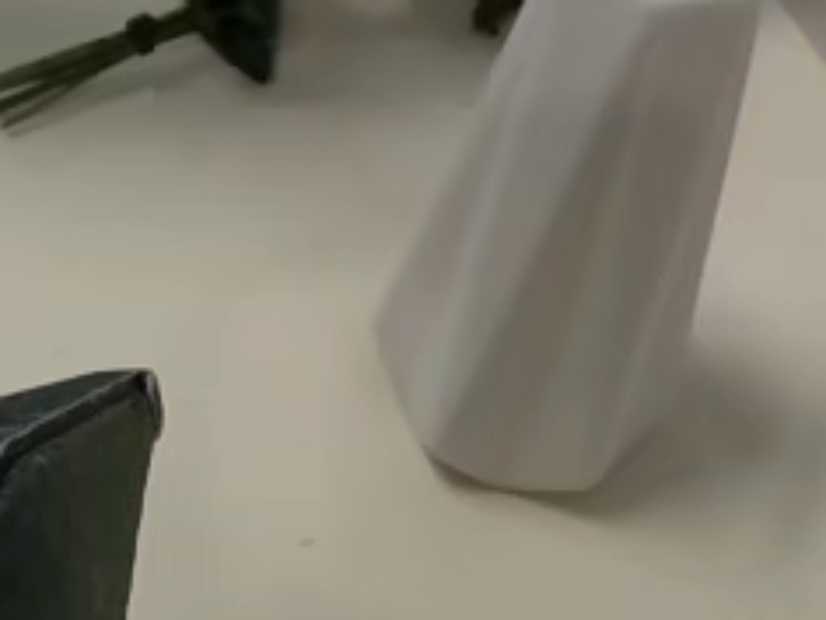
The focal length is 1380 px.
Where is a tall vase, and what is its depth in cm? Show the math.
Location: (547, 278)
Opposite edges: (466, 135), (704, 246)
Size in the image = sqrt((704 - 466)**2 + (246 - 135)**2) = 263 px
True size ~ 5.9 cm
Depth = focal length * true size / size in the image = 1380 * 5.9 / 263 = 31.0 cm
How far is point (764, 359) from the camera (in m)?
0.405
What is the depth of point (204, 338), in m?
0.369
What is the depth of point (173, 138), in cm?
42.1
